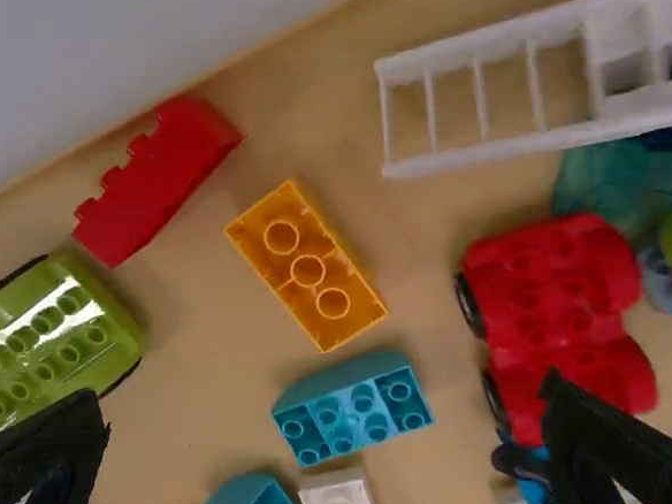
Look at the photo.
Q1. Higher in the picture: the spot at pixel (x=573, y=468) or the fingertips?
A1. The fingertips are higher in the picture.

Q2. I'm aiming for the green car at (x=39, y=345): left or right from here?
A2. Left.

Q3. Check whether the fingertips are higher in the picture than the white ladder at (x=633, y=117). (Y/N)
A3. N.

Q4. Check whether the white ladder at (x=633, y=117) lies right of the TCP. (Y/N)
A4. Y

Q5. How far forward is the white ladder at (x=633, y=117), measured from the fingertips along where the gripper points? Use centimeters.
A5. 6.0 centimeters from the fingertips.

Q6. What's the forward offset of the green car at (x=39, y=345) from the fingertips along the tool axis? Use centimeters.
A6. About 7.8 centimeters along the axis.

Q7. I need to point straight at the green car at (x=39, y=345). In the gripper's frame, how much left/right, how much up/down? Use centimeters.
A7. It's 11.8 centimeters left and 4.6 centimeters down in the gripper's frame.

